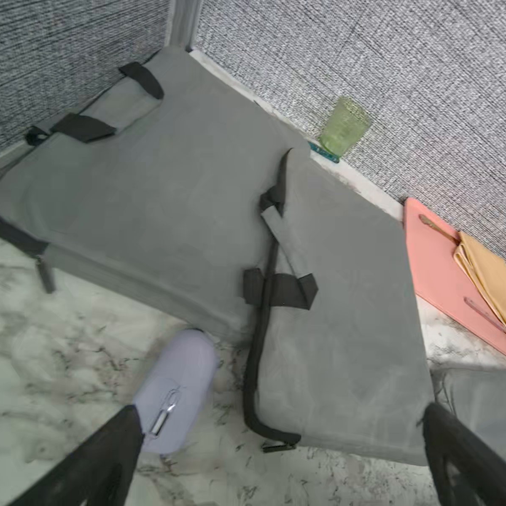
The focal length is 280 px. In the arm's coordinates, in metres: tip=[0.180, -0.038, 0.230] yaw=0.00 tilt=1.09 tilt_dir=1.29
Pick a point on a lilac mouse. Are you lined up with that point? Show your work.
Lilac mouse: pixel (175, 393)
Going straight down, the gripper lands at: (168, 431)
Offset right in the image ~ 0.000 m
Offset up in the image ~ 0.026 m
Image right, in the arm's axes = (cos(yaw), sin(yaw)) = (cos(0.00), sin(0.00)) = (1.000, 0.000)
Image up, in the arm's axes = (-sin(yaw), cos(yaw)) = (0.000, 1.000)
Move = offset right * image right + offset up * image up = 0.000 * (1.000, 0.000) + 0.026 * (0.000, 1.000) = (0.000, 0.026) m
New position = tip + move = (0.180, -0.038) + (0.000, 0.026) = (0.180, -0.012) m
Length of the move = sqrt(0.000**2 + 0.026**2) = 0.026 m
Lined up (within 0.02 m)? 0.026 >= 0.02, so no
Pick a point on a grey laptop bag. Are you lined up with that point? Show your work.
Grey laptop bag: pixel (335, 328)
Going straight down, the gripper lands at: (168, 431)
Offset right in the image ~ 0.171 m
Offset up in the image ~ 0.103 m
Image right, in the arm's axes = (cos(yaw), sin(yaw)) = (cos(0.00), sin(0.00)) = (1.000, 0.000)
Image up, in the arm's axes = (-sin(yaw), cos(yaw)) = (0.000, 1.000)
Move = offset right * image right + offset up * image up = 0.171 * (1.000, 0.000) + 0.103 * (0.000, 1.000) = (0.171, 0.103) m
New position = tip + move = (0.180, -0.038) + (0.171, 0.103) = (0.351, 0.065) m
Length of the move = sqrt(0.171**2 + 0.103**2) = 0.200 m
Lined up (within 0.02 m)? 0.200 >= 0.02, so no
